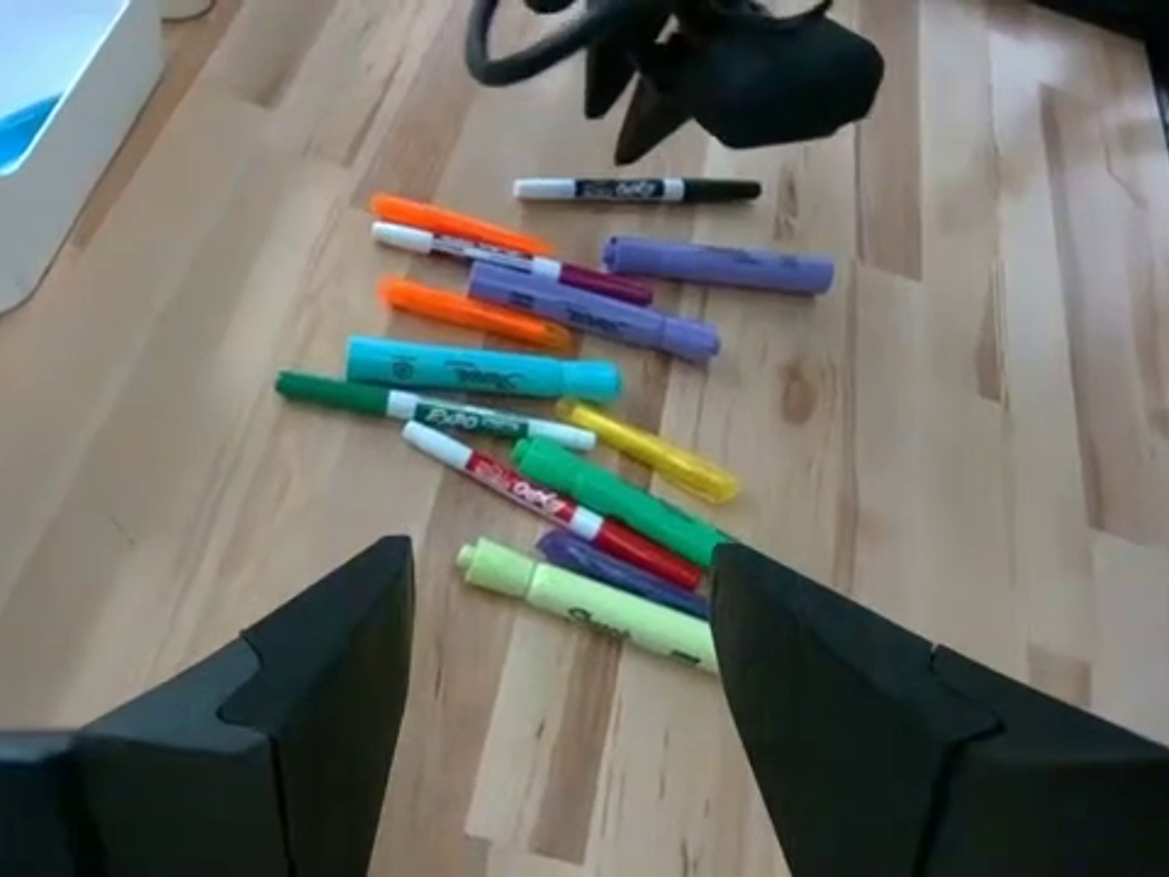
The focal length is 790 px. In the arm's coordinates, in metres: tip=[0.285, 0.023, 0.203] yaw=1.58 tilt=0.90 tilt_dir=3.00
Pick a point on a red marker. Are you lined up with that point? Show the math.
Red marker: at (617, 539)
Spot straight below the gripper: (430, 787)
Offset right in the image ≈ 0.070 m
Offset up in the image ≈ 0.093 m
Image right, in the arm's axes = (cos(yaw), sin(yaw)) = (cos(1.58), sin(1.58)) = (-0.009, 1.000)
Image up, in the arm's axes = (-sin(yaw), cos(yaw)) = (-1.000, -0.009)
Move = offset right * image right + offset up * image up = 0.070 * (-0.009, 1.000) + 0.093 * (-1.000, -0.009) = (-0.094, 0.069) m
Goal = tip + move = (0.285, 0.023) + (-0.094, 0.069) = (0.191, 0.092) m
Length of the move = sqrt((-0.094)^2 + 0.069^2) = 0.117 m
Lined up (within 0.02 m)? 0.117 >= 0.02, so no
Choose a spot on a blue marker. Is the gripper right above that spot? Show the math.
Blue marker: at (400, 364)
Spot straight below the gripper: (430, 787)
Offset right in the image ≈ -0.024 m
Offset up in the image ≈ 0.162 m
Image right, in the arm's axes = (cos(yaw), sin(yaw)) = (cos(1.58), sin(1.58)) = (-0.009, 1.000)
Image up, in the arm's axes = (-sin(yaw), cos(yaw)) = (-1.000, -0.009)
Move = offset right * image right + offset up * image up = -0.024 * (-0.009, 1.000) + 0.162 * (-1.000, -0.009) = (-0.162, -0.025) m
Goal = tip + move = (0.285, 0.023) + (-0.162, -0.025) = (0.123, -0.002) m
Length of the move = sqrt((-0.162)^2 + (-0.025)^2) = 0.164 m
Lined up (within 0.02 m)? 0.164 >= 0.02, so no
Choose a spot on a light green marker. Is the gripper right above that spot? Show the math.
Light green marker: at (554, 588)
Spot straight below the gripper: (430, 787)
Offset right in the image ≈ 0.043 m
Offset up in the image ≈ 0.070 m
Image right, in the arm's axes = (cos(yaw), sin(yaw)) = (cos(1.58), sin(1.58)) = (-0.009, 1.000)
Image up, in the arm's axes = (-sin(yaw), cos(yaw)) = (-1.000, -0.009)
Move = offset right * image right + offset up * image up = 0.043 * (-0.009, 1.000) + 0.070 * (-1.000, -0.009) = (-0.070, 0.042) m
Goal = tip + move = (0.285, 0.023) + (-0.070, 0.042) = (0.215, 0.065) m
Length of the move = sqrt((-0.070)^2 + 0.042^2) = 0.082 m
Lined up (within 0.02 m)? 0.082 >= 0.02, so no
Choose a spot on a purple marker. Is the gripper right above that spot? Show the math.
Purple marker: at (634, 325)
Spot straight below the gripper: (430, 787)
Offset right in the image ≈ 0.083 m
Offset up in the image ≈ 0.197 m
Image right, in the arm's axes = (cos(yaw), sin(yaw)) = (cos(1.58), sin(1.58)) = (-0.009, 1.000)
Image up, in the arm's axes = (-sin(yaw), cos(yaw)) = (-1.000, -0.009)
Move = offset right * image right + offset up * image up = 0.083 * (-0.009, 1.000) + 0.197 * (-1.000, -0.009) = (-0.198, 0.081) m
Goal = tip + move = (0.285, 0.023) + (-0.198, 0.081) = (0.087, 0.104) m
Length of the move = sqrt((-0.198)^2 + 0.081^2) = 0.214 m
Lined up (within 0.02 m)? 0.214 >= 0.02, so no
